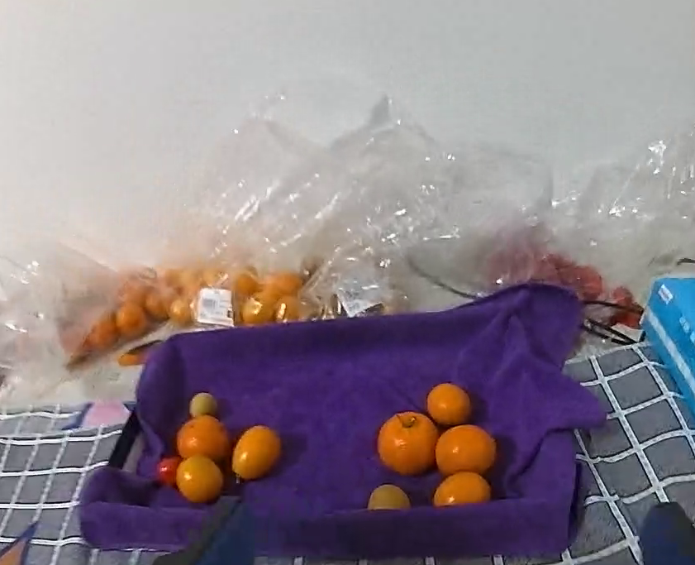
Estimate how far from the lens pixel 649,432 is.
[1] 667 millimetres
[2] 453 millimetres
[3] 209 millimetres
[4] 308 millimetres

[4] 308 millimetres

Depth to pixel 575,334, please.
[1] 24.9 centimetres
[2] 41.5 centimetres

[2] 41.5 centimetres

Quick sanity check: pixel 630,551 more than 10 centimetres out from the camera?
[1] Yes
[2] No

[1] Yes

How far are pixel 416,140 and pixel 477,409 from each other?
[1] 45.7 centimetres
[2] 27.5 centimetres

[2] 27.5 centimetres

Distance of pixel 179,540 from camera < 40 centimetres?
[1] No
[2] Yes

[2] Yes

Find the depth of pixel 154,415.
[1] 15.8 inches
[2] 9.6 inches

[1] 15.8 inches

